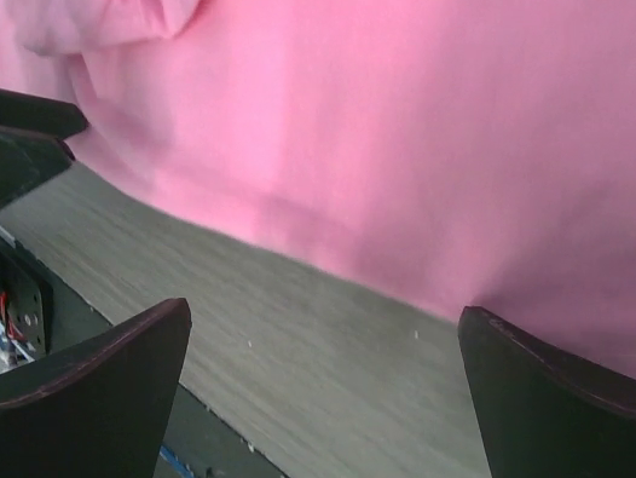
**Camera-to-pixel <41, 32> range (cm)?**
About 26.9 centimetres.

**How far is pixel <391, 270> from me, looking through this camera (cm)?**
About 16.7 centimetres.

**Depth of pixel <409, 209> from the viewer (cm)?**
About 15.8 centimetres.

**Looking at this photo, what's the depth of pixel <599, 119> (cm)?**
About 11.7 centimetres.

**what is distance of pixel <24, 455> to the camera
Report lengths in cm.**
About 7.0 centimetres.

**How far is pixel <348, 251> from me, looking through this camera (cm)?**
About 17.8 centimetres.

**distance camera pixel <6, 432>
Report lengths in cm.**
About 6.6 centimetres.

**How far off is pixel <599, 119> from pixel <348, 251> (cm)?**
About 9.1 centimetres.

